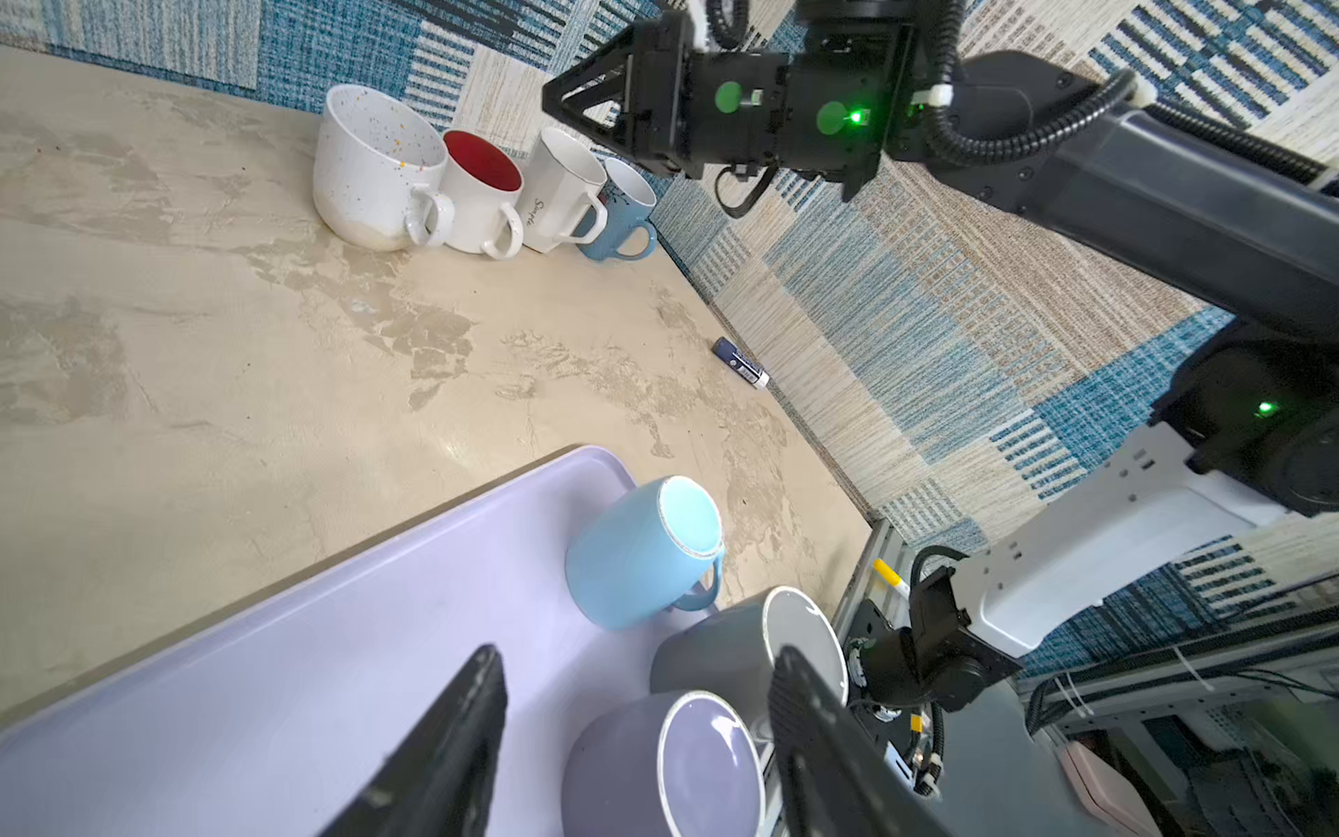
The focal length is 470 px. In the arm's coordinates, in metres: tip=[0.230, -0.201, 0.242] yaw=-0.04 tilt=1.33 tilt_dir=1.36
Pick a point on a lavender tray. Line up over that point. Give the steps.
Lavender tray: at (234, 736)
Spot straight below the gripper: (374, 830)
Gap right in the picture ≈ -0.071 m
Gap up in the picture ≈ 0.027 m
Picture right, in the arm's axes = (cos(yaw), sin(yaw)) = (cos(-0.04), sin(-0.04)) = (0.999, -0.040)
Picture up, in the arm's axes = (-sin(yaw), cos(yaw)) = (0.040, 0.999)
Move = gap right · picture right + gap up · picture up = -0.071 · (0.999, -0.040) + 0.027 · (0.040, 0.999) = (-0.070, 0.030) m
Goal = tip + move = (0.230, -0.201) + (-0.070, 0.030) = (0.160, -0.171) m
Length of the move = √((-0.070)² + 0.030²) = 0.076 m
Lined up before the move (within 0.02 m)? 0.076 ≥ 0.02, so no
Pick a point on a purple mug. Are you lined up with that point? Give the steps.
Purple mug: at (662, 774)
Spot straight below the gripper: (374, 830)
Gap right in the picture ≈ 0.111 m
Gap up in the picture ≈ 0.017 m
Picture right, in the arm's axes = (cos(yaw), sin(yaw)) = (cos(-0.04), sin(-0.04)) = (0.999, -0.040)
Picture up, in the arm's axes = (-sin(yaw), cos(yaw)) = (0.040, 0.999)
Move = gap right · picture right + gap up · picture up = 0.111 · (0.999, -0.040) + 0.017 · (0.040, 0.999) = (0.112, 0.013) m
Goal = tip + move = (0.230, -0.201) + (0.112, 0.013) = (0.342, -0.188) m
Length of the move = √(0.112² + 0.013²) = 0.113 m
Lined up (within 0.02 m)? 0.113 ≥ 0.02, so no
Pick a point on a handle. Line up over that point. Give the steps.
Handle: at (415, 219)
Spot straight below the gripper: (374, 830)
Gap right in the picture ≈ -0.118 m, ignoring height (the point only appears right of the landing spot because of the viewpoint)
Gap up in the picture ≈ 0.357 m
Picture right, in the arm's axes = (cos(yaw), sin(yaw)) = (cos(-0.04), sin(-0.04)) = (0.999, -0.040)
Picture up, in the arm's axes = (-sin(yaw), cos(yaw)) = (0.040, 0.999)
Move = gap right · picture right + gap up · picture up = -0.118 · (0.999, -0.040) + 0.357 · (0.040, 0.999) = (-0.104, 0.361) m
Goal = tip + move = (0.230, -0.201) + (-0.104, 0.361) = (0.126, 0.160) m
Length of the move = √((-0.104)² + 0.361²) = 0.376 m
Lined up before the move (within 0.02 m)? 0.376 ≥ 0.02, so no
